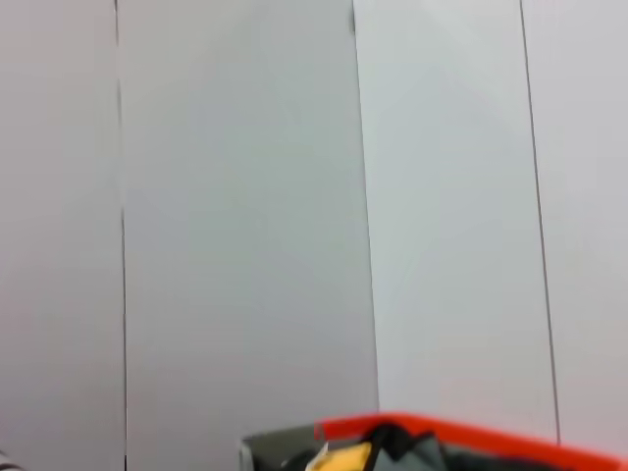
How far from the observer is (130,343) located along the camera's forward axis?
2.655 ft

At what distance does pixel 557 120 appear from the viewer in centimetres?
62.8

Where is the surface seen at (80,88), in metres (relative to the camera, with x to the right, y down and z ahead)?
(-0.320, -0.199, 0.802)

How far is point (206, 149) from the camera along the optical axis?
2.852 ft

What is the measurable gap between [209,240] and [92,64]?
0.285m

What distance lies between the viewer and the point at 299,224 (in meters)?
0.926

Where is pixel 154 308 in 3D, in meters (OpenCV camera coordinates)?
(-0.229, 0.099, 0.826)

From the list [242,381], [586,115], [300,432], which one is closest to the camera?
[586,115]

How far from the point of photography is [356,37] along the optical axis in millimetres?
988

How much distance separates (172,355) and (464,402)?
0.398 m

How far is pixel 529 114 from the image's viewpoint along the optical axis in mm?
662

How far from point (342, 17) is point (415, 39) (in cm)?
18.1

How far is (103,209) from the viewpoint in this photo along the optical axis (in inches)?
31.71

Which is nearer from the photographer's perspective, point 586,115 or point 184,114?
point 586,115

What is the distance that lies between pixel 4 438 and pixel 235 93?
1.820 feet

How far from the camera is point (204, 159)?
2.844 feet

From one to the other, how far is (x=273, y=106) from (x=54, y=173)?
0.328 meters

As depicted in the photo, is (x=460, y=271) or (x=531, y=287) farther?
(x=460, y=271)

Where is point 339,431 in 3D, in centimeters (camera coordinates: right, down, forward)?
(2.4, 24.6, 75.7)

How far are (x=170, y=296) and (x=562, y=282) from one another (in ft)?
1.673

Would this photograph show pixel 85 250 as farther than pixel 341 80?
No

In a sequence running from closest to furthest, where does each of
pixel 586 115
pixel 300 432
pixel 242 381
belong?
1. pixel 586 115
2. pixel 300 432
3. pixel 242 381

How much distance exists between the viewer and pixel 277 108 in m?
0.921
